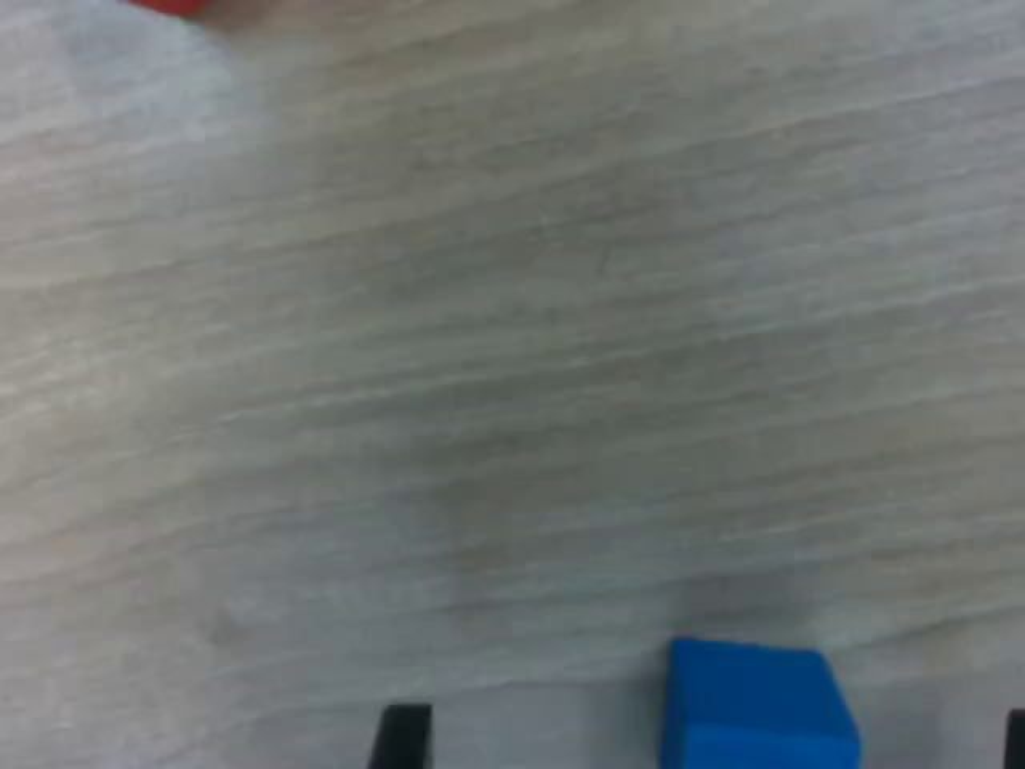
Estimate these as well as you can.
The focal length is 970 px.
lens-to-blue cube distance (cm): 15
